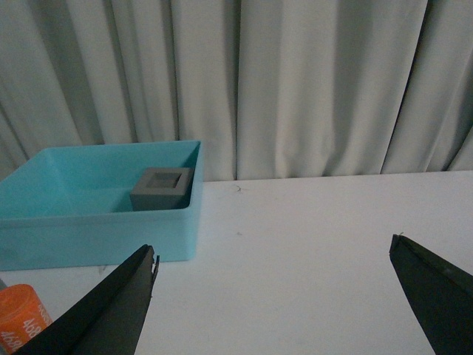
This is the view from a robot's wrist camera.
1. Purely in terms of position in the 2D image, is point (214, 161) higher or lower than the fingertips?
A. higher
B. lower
A
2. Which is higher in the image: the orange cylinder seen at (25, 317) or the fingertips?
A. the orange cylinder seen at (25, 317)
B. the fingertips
B
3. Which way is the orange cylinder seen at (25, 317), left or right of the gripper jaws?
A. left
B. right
A
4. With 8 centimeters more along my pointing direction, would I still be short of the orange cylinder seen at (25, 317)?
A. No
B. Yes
B
